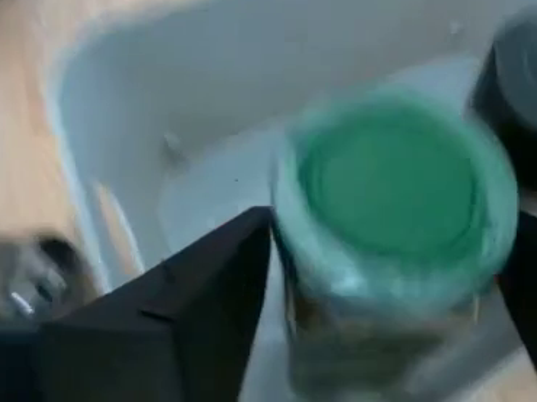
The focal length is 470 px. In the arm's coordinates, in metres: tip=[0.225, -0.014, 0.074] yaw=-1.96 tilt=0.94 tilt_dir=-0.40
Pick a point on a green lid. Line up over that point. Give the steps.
Green lid: pixel (389, 206)
Spot straight below the gripper: (379, 221)
Offset right in the image ~ -0.001 m
Offset up in the image ~ -0.008 m, ignoring height (the point only appears above the landing spot because of the viewpoint)
Image right, in the arm's axes = (cos(yaw), sin(yaw)) = (cos(-1.96), sin(-1.96)) = (-0.379, -0.925)
Image up, in the arm's axes = (-sin(yaw), cos(yaw)) = (0.925, -0.379)
Move = offset right * image right + offset up * image up = -0.001 * (-0.379, -0.925) + (-0.008) * (0.925, -0.379) = (-0.007, 0.004) m
Target = tip + move = (0.225, -0.014) + (-0.007, 0.004) = (0.218, -0.010) m
Length of the move = sqrt((-0.007)**2 + 0.004**2) = 0.008 m
Lined up to begin with (within 0.02 m)? 0.008 < 0.02, so yes
